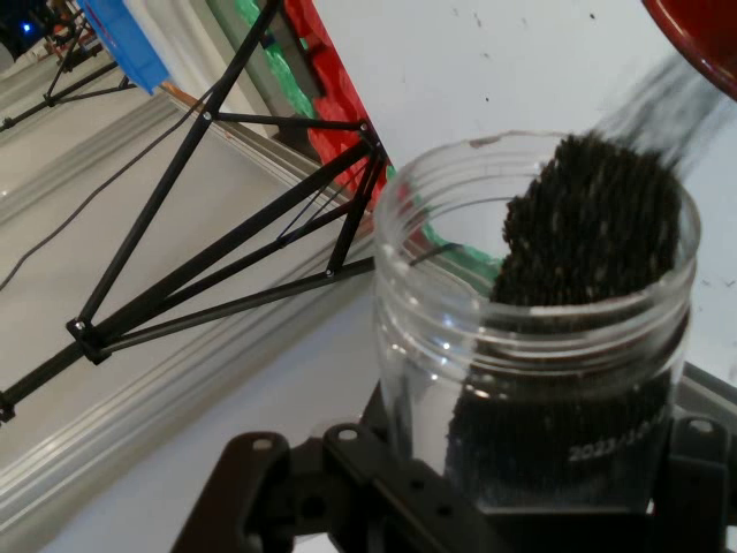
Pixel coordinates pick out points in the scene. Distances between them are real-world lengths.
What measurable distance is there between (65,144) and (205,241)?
1229mm

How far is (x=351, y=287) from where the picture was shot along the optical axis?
1.101 metres

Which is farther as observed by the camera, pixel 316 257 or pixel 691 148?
pixel 316 257

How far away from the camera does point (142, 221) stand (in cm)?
81.4

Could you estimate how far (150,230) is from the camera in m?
1.757

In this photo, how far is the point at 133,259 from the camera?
5.467 feet

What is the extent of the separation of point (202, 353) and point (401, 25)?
662 mm

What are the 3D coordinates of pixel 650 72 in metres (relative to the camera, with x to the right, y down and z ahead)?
(0.137, -0.099, 0.341)

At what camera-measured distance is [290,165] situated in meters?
1.489

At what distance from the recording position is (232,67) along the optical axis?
0.784 meters

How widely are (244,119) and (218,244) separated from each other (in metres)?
0.154

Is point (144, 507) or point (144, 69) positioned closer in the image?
point (144, 507)

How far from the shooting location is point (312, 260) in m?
1.132

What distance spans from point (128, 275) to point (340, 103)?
86.6cm

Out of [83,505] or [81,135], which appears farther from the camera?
[81,135]

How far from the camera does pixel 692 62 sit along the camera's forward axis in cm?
23.0

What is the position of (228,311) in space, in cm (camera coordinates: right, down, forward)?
(-16.0, 4.0, 80.1)
